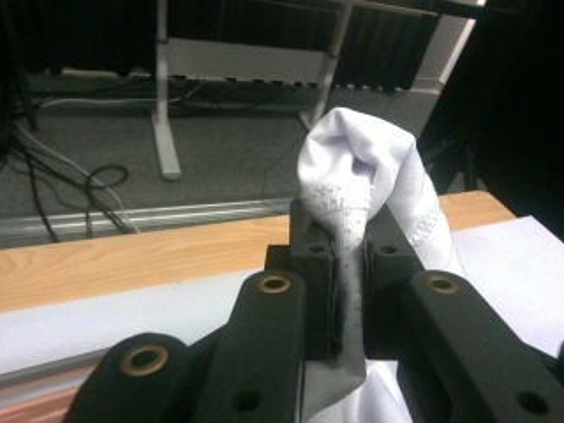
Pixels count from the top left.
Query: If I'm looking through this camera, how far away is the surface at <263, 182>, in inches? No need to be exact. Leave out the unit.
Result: 62
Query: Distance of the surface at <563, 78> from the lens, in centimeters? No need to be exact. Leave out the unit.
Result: 115
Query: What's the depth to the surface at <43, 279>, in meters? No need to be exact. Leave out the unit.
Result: 0.40
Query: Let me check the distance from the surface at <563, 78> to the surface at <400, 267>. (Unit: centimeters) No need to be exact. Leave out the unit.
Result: 144
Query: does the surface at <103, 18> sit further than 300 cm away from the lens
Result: No.
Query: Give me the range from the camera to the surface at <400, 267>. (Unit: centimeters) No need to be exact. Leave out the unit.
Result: 8
